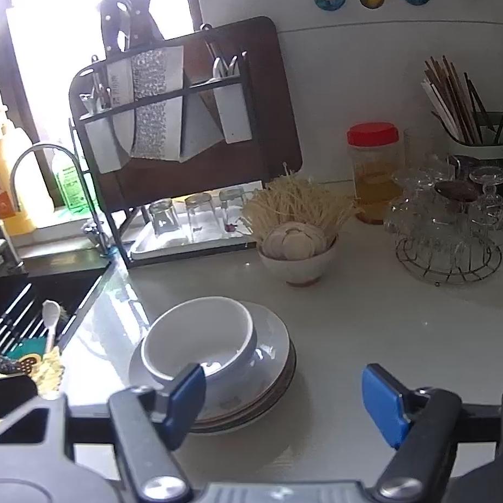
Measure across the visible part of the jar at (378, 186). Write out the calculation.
Physical size ≈ 18.1 cm
Edges: (371, 122), (382, 223)
Apparent size = sqrt((382 - 371)^2 + (223 - 122)^2) = 102 px
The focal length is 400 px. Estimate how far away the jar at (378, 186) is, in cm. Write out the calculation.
Distance = focal length * physical size / apparent size = 400 * 18.1 / 102 = 71.0 cm
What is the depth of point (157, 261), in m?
0.722
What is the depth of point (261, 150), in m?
0.623
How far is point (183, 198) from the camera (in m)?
0.741
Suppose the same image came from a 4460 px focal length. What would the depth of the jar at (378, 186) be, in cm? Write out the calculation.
Distance = focal length * physical size / apparent size = 4460 * 18.1 / 102 = 791.4 cm
